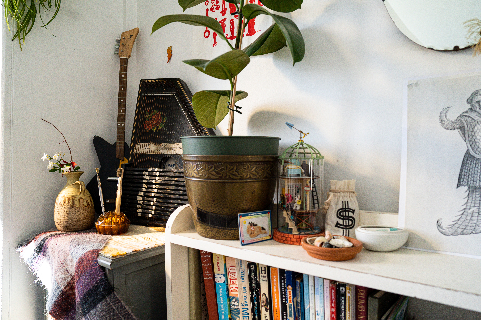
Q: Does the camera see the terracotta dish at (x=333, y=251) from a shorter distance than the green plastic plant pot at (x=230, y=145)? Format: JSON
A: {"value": true}
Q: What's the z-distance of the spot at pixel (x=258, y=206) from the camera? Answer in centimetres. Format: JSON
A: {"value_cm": 85.9}
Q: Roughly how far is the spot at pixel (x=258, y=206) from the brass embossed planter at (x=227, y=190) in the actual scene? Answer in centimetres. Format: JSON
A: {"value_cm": 9.5}
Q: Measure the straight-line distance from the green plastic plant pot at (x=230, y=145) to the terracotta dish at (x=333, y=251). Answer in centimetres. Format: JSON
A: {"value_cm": 33.1}
